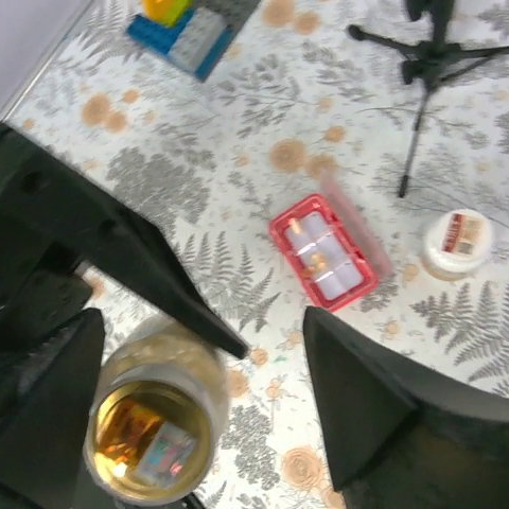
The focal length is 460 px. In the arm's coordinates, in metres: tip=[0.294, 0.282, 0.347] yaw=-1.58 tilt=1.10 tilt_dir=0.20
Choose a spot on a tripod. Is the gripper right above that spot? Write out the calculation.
Tripod: pixel (434, 55)
Where the gripper would land: (336, 336)
Error right in the image ≈ 0.107 m
Error up in the image ≈ 0.238 m
Image right, in the arm's axes = (cos(yaw), sin(yaw)) = (cos(-1.58), sin(-1.58)) = (-0.009, -1.000)
Image up, in the arm's axes = (-sin(yaw), cos(yaw)) = (1.000, -0.009)
Move = error right · image right + error up · image up = 0.107 · (-0.009, -1.000) + 0.238 · (1.000, -0.009) = (0.237, -0.109) m
Goal = tip + move = (0.294, 0.282) + (0.237, -0.109) = (0.531, 0.173) m
Length of the move = √(0.237² + (-0.109)²) = 0.261 m
Lined up (within 0.02 m)? 0.261 ≥ 0.02, so no
